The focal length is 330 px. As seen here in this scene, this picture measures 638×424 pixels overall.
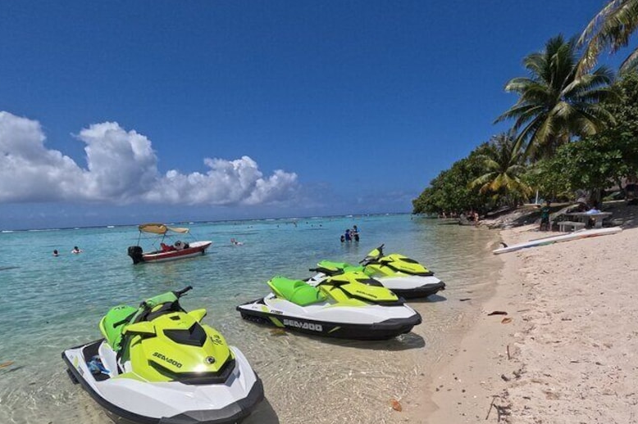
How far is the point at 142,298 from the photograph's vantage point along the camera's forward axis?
36.8 ft

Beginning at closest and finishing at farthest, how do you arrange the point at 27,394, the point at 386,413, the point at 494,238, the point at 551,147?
the point at 386,413, the point at 27,394, the point at 494,238, the point at 551,147

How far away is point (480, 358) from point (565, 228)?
61.0 ft

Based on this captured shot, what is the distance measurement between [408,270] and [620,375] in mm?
4637

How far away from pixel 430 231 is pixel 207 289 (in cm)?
2872

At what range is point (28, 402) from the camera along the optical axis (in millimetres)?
4526

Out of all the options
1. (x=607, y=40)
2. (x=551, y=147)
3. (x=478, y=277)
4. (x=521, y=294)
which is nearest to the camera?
(x=521, y=294)

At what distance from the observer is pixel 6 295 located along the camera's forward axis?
12057 millimetres

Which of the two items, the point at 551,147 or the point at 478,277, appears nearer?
the point at 478,277

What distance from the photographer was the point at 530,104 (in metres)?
25.8

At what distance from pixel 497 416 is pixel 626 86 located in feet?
78.0

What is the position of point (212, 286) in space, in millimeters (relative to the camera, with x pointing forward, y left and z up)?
(12202, 3982, -2790)

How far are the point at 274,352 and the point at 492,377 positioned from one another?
3.44 metres

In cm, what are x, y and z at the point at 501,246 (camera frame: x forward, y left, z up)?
(1745, -967, -186)

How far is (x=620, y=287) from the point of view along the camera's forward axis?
22.9ft

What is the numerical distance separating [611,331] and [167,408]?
6.14 meters

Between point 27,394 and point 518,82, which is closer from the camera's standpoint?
point 27,394

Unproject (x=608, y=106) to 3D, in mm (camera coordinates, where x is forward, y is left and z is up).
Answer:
(20562, -17941, 6558)

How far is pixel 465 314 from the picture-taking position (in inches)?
289

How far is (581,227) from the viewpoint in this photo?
17806mm

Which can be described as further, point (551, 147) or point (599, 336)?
point (551, 147)

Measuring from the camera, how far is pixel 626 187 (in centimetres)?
4204

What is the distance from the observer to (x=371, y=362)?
17.0 feet
